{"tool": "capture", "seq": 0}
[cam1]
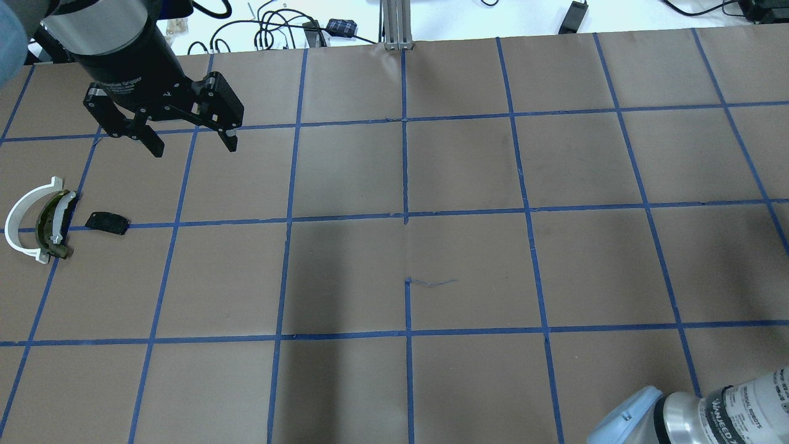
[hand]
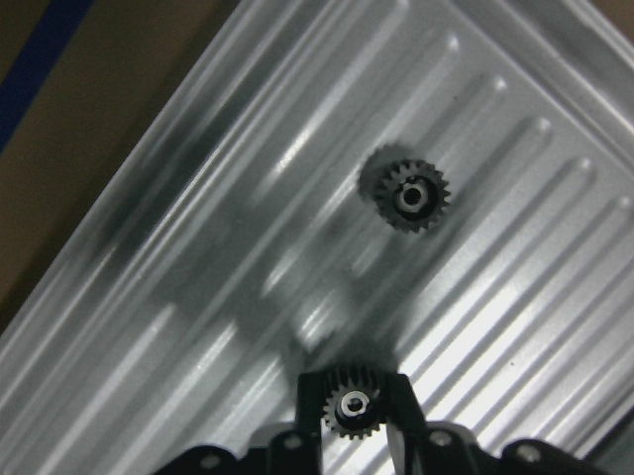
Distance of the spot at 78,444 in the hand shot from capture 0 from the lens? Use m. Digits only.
0.154
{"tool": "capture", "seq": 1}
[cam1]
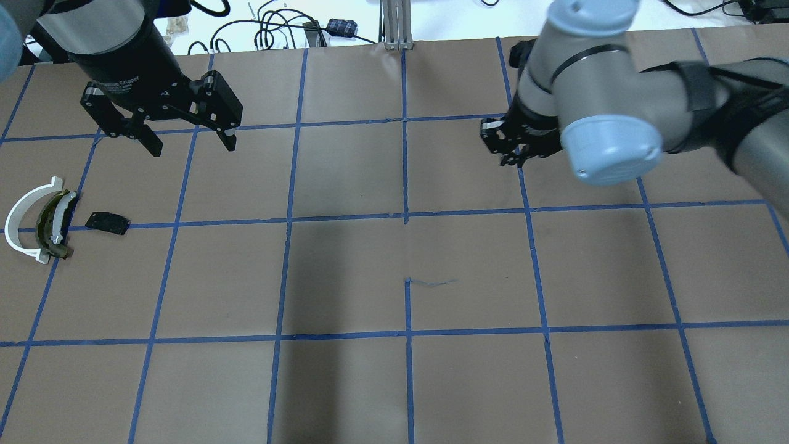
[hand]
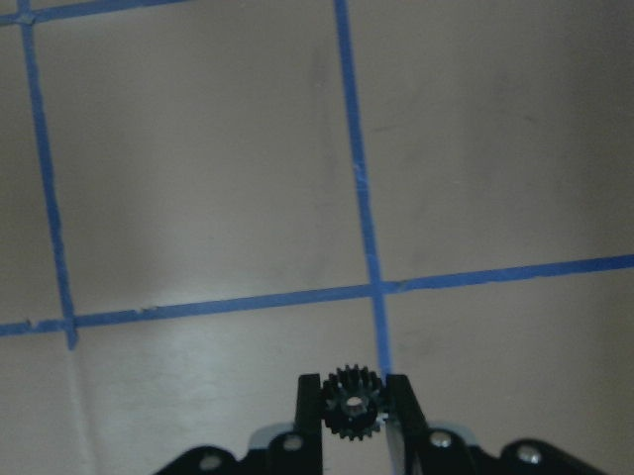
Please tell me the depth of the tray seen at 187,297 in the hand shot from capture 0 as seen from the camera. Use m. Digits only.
0.145
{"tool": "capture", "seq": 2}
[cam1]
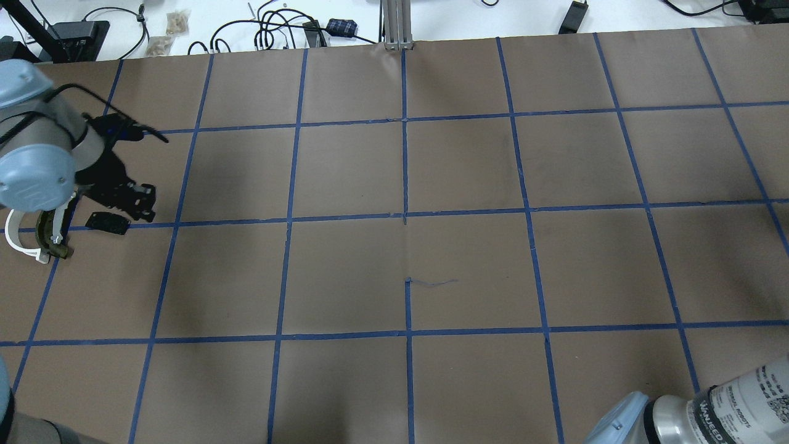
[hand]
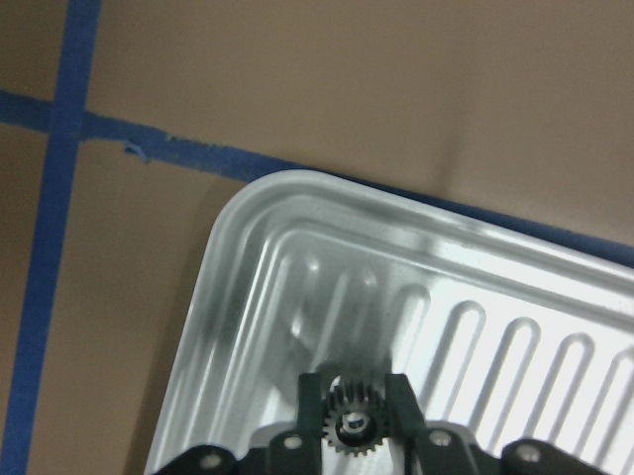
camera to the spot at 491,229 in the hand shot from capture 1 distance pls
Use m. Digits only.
0.332
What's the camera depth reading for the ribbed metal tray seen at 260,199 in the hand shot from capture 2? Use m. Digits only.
0.145
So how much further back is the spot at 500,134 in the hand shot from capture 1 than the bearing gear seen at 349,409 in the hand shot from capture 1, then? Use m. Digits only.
0.193
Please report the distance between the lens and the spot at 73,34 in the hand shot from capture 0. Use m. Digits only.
0.131
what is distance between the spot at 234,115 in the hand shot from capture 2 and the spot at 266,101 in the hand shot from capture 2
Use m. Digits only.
0.011
